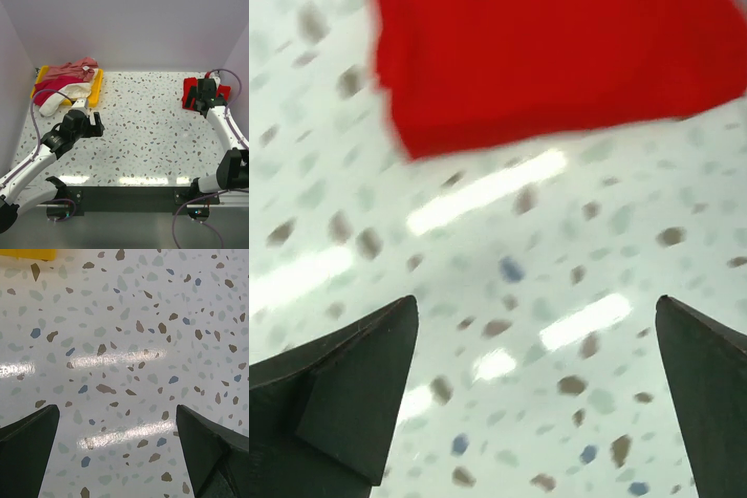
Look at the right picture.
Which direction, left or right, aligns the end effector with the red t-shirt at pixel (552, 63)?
right

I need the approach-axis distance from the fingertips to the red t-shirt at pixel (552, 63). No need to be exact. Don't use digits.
two hundred four millimetres

